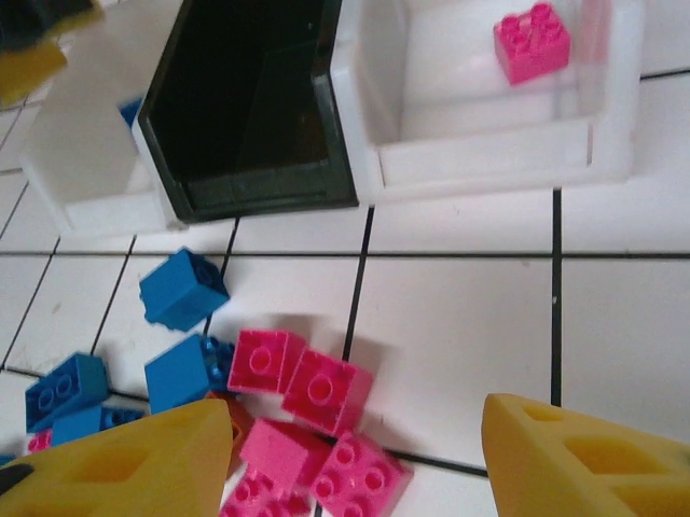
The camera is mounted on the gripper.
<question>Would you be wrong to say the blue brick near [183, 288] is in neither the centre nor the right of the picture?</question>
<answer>no</answer>
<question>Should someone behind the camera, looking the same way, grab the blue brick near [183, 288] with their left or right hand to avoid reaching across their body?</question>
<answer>left</answer>
